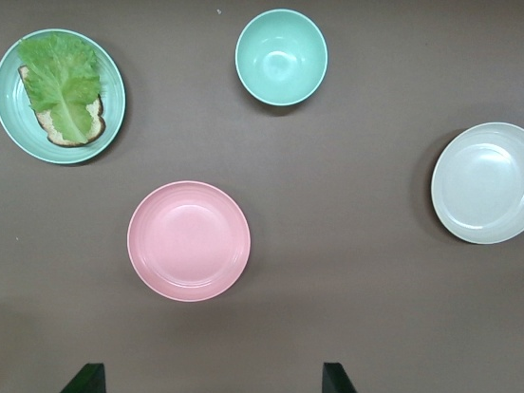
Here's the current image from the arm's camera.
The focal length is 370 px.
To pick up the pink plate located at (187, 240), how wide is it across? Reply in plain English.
roughly 7.8 inches
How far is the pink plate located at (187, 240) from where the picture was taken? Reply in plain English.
I'd say 24.3 inches.
